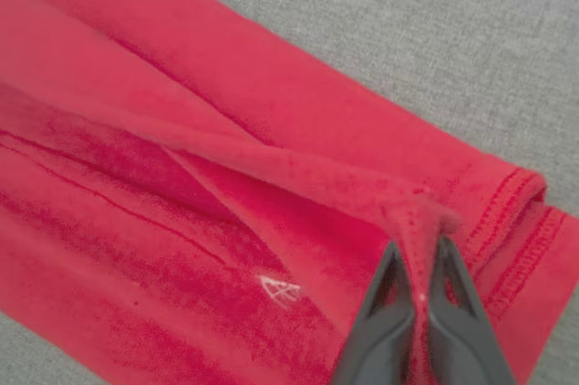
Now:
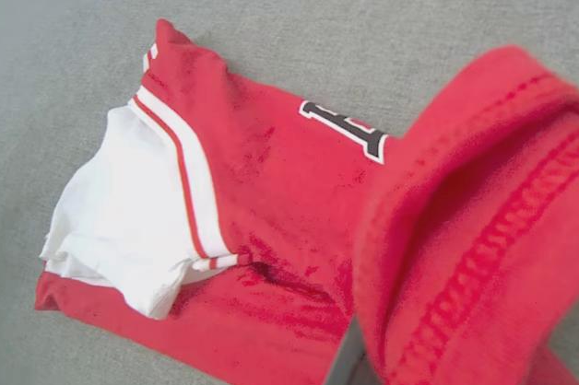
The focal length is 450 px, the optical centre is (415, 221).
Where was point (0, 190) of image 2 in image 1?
out of view
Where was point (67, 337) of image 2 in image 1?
out of view
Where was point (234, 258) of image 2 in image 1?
moved
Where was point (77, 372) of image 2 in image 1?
out of view
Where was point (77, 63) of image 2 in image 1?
out of view
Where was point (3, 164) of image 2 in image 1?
out of view
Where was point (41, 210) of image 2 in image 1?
out of view
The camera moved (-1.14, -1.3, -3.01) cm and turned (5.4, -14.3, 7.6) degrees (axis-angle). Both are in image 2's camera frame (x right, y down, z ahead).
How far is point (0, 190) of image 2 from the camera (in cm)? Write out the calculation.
In image 1: out of view, so can't triangulate
Estimated depth: about 35.2 cm
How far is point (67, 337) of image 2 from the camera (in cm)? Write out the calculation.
In image 1: out of view, so can't triangulate
Estimated depth: about 28.0 cm
